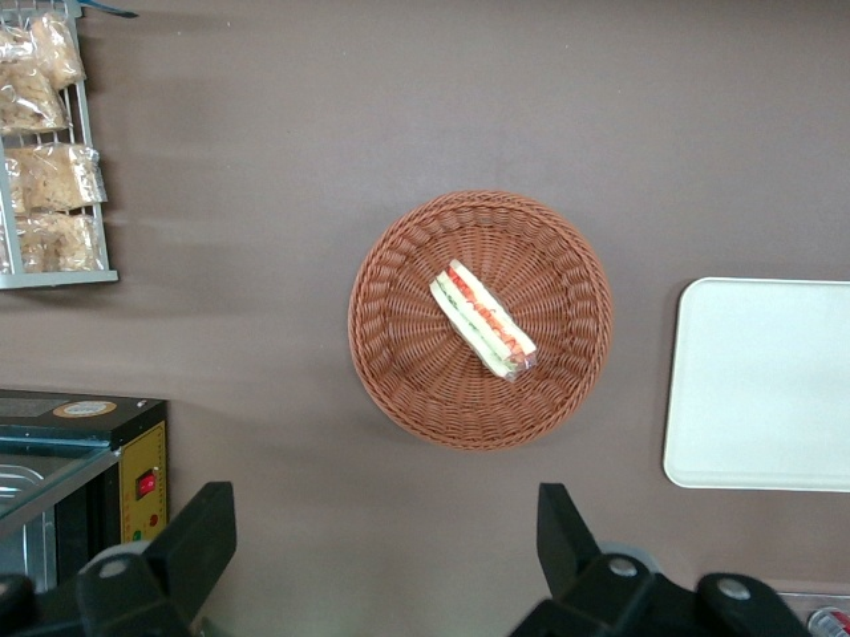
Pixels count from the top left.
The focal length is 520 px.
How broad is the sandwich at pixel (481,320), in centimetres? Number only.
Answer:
5.2
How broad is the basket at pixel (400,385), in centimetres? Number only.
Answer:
29.1
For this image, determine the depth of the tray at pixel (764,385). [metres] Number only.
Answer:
0.634
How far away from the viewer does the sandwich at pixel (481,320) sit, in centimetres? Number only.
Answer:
53.3
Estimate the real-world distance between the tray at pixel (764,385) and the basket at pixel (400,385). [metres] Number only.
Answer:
0.450
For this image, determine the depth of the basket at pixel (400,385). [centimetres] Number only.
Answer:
61.8
